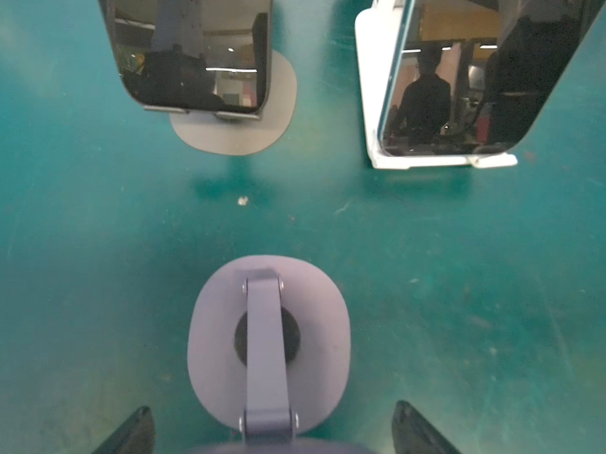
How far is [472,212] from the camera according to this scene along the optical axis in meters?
0.169

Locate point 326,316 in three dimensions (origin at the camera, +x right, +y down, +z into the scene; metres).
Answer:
(0.011, 0.043, 0.143)

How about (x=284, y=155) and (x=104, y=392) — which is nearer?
(x=104, y=392)

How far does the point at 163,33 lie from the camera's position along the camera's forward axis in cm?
10.7

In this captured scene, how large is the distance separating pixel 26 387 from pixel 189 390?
8.5 centimetres

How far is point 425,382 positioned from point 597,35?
235 mm

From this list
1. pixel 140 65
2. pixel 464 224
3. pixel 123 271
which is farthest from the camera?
pixel 464 224

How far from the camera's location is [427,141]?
0.136m

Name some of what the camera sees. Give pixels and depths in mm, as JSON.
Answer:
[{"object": "empty stand", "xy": [222, 317], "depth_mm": 139}]

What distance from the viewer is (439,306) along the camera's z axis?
0.490ft

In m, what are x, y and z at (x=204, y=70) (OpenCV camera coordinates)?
(-0.040, -0.058, 0.115)

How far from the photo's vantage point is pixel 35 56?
0.644 feet

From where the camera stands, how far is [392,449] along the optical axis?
0.125 m

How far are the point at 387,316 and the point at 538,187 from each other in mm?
111

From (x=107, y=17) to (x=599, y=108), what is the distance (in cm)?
26.2

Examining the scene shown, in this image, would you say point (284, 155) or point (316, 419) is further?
point (284, 155)

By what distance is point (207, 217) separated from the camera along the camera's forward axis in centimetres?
15.9

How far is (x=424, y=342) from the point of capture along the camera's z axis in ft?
0.468
